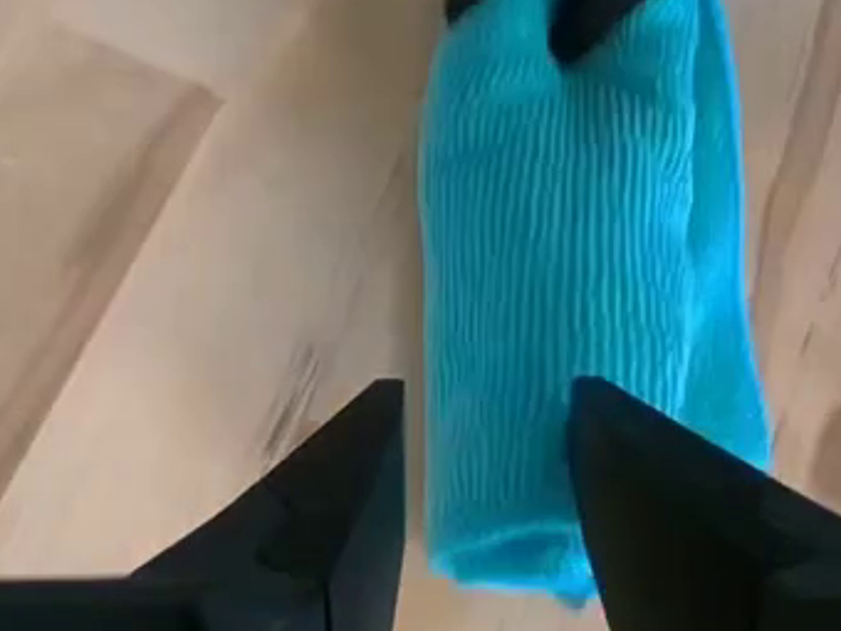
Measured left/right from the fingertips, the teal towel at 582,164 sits 2 cm right.
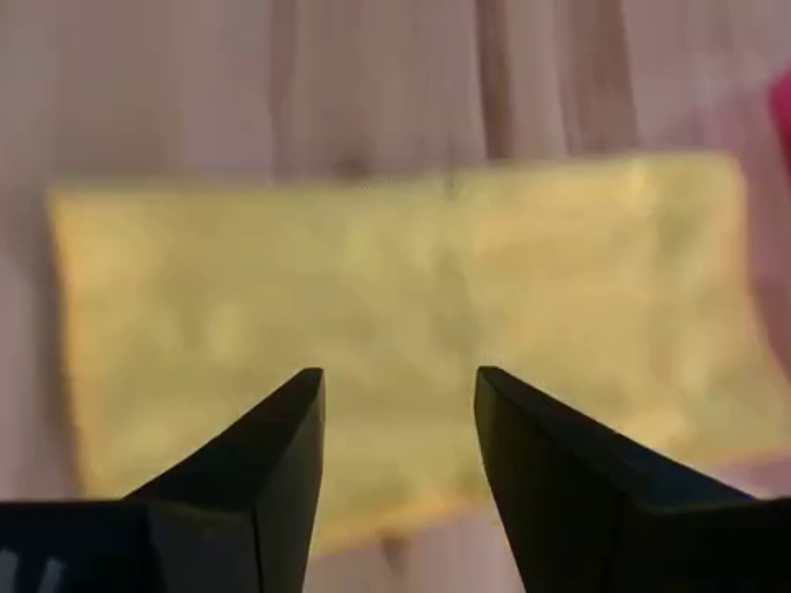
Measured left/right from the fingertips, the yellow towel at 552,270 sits 8 cm right.
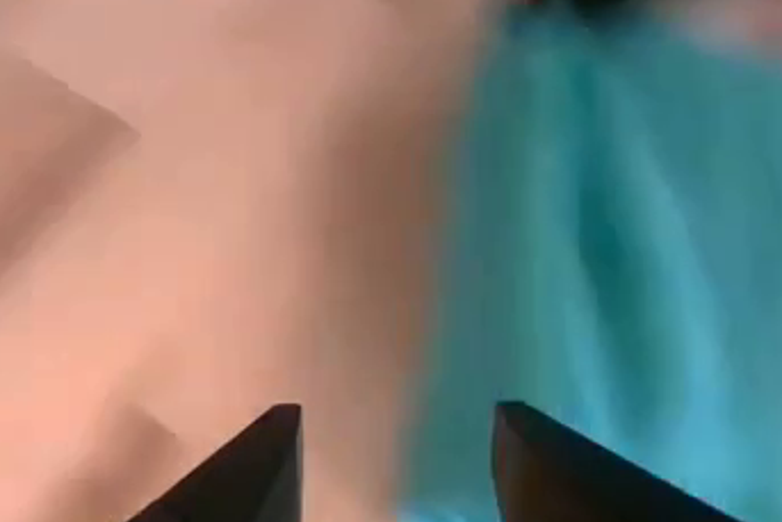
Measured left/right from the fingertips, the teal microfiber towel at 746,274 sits 9 cm right.
